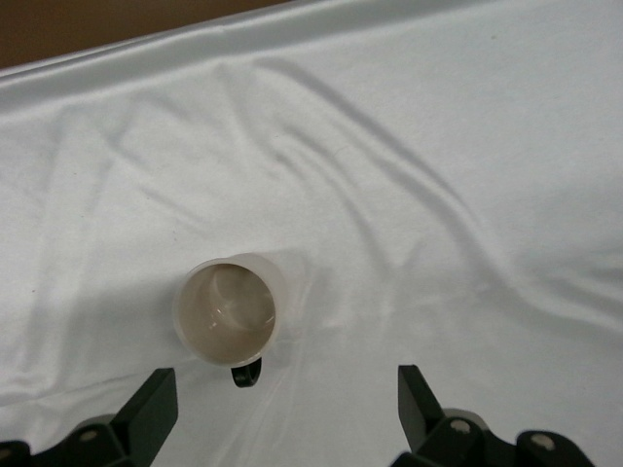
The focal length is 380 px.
What distance is the white mug from the camera at? In inches, please. Write "skip" for anything that's not in the picture.
~15.8 in
In this image, is pixel (341, 101) over 8.1 in away from the camera? Return a boolean.
true
I need to know if pixel (281, 237) is closer than 12 in to the camera. Return a boolean.
false
